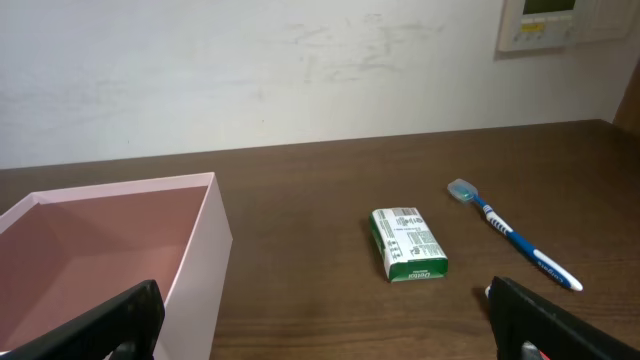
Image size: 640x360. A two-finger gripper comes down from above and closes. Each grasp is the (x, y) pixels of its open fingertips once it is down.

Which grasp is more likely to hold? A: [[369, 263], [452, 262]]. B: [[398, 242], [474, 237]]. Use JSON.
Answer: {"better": "A", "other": "finger_hits_object"}

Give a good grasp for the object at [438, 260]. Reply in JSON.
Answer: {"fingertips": [[362, 255], [441, 239]]}

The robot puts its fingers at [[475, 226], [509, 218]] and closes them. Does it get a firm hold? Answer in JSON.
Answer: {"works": true}

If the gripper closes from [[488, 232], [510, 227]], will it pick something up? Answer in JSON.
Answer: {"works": true}

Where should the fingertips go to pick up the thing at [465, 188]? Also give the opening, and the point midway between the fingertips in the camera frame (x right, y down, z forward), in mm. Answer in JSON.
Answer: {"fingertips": [[481, 230], [510, 223]], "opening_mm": 40, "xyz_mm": [205, 55, 369]}

